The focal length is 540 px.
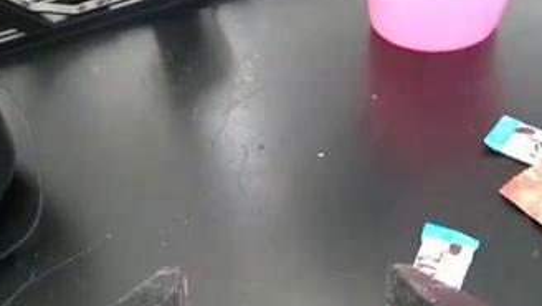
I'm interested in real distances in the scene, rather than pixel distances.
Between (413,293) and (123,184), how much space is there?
346 mm

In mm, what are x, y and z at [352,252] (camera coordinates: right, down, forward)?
(52, 64, 346)

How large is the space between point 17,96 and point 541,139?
17.55 inches

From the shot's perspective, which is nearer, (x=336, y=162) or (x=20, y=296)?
(x=20, y=296)

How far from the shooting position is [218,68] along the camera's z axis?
1.627 ft

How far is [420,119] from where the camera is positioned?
425 millimetres

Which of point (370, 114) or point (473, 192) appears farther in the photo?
point (370, 114)

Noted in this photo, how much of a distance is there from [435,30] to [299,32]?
0.12 meters

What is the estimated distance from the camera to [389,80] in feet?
1.51

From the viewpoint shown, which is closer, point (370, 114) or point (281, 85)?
point (370, 114)

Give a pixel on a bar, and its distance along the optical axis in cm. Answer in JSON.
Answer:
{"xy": [442, 255], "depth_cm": 32.8}

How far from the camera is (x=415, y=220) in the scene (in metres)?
0.36

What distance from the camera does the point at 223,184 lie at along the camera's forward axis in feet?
1.30

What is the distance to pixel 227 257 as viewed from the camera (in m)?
0.35

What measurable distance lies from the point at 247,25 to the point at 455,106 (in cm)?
21.8

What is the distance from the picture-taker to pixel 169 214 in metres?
0.38

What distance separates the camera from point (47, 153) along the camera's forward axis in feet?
1.45

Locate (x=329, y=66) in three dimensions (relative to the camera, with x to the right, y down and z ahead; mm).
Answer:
(50, -74, 481)
